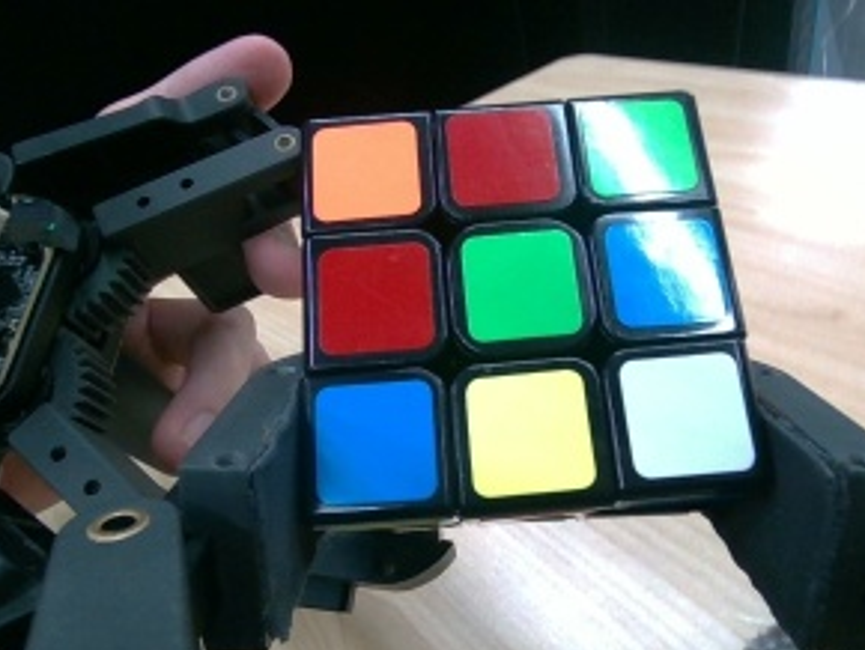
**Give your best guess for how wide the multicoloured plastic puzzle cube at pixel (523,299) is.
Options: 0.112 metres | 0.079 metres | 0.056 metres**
0.056 metres

